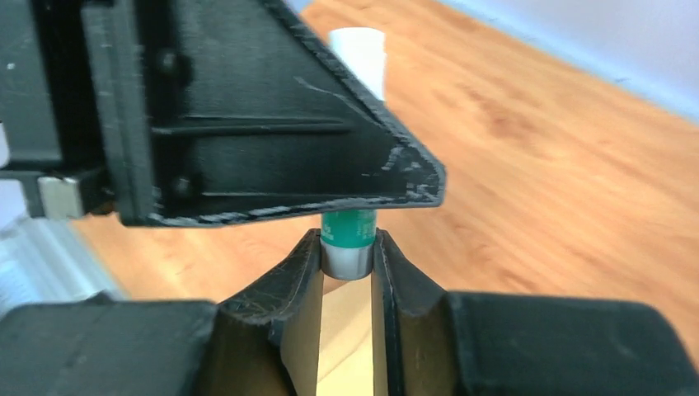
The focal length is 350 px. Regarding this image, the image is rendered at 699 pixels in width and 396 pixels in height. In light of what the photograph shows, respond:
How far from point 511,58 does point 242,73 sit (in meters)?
0.611

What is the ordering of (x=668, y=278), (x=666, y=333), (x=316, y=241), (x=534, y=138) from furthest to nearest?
(x=534, y=138) > (x=668, y=278) > (x=316, y=241) > (x=666, y=333)

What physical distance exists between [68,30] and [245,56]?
0.108 feet

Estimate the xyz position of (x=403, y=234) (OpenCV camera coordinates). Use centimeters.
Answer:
(7.9, 5.3, 48.5)

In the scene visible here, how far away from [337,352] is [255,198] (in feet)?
1.300

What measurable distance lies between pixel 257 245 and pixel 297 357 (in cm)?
43.9

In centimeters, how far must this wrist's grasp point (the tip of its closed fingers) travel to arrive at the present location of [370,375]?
33.9

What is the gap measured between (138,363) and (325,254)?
0.098 metres

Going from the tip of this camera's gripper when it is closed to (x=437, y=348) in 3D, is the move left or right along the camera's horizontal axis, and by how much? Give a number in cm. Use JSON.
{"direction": "right", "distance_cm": 1.8}

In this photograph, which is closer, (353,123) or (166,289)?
(353,123)

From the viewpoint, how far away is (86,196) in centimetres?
6.8

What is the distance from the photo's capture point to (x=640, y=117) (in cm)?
51.7

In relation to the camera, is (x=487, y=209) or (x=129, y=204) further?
(x=487, y=209)

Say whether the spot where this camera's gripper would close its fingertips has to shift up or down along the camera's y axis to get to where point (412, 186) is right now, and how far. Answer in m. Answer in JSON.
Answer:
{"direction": "up", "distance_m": 0.021}

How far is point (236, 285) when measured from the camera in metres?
0.483

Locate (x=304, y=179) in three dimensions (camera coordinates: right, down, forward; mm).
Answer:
(-11, -4, 94)

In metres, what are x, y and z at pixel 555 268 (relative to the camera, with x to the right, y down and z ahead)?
(0.267, 0.093, 0.448)

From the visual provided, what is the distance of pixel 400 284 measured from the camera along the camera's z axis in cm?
8.7

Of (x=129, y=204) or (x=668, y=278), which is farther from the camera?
(x=668, y=278)

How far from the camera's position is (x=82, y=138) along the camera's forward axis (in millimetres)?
71

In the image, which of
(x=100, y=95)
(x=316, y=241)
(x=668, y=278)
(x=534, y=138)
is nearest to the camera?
(x=100, y=95)

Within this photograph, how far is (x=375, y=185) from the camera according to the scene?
9.9cm

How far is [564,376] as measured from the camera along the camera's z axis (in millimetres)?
30

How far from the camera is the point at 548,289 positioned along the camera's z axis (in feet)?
1.443

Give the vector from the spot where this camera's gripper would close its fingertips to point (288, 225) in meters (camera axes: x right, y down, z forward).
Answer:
(-0.077, 0.024, 0.359)

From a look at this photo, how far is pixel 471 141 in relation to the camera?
0.528 meters

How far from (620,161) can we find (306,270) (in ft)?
1.852
